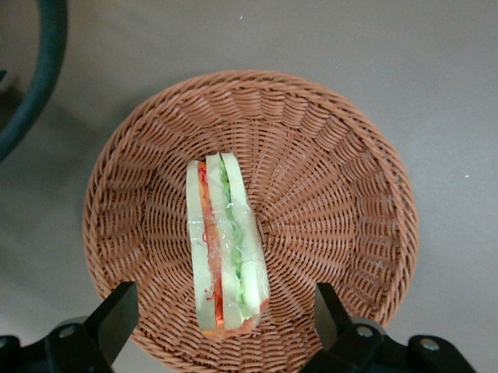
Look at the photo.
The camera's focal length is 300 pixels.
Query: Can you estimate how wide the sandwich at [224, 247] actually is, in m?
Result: 0.054 m
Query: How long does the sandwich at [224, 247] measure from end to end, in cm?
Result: 15.0 cm
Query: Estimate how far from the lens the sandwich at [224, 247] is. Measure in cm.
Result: 22.5 cm
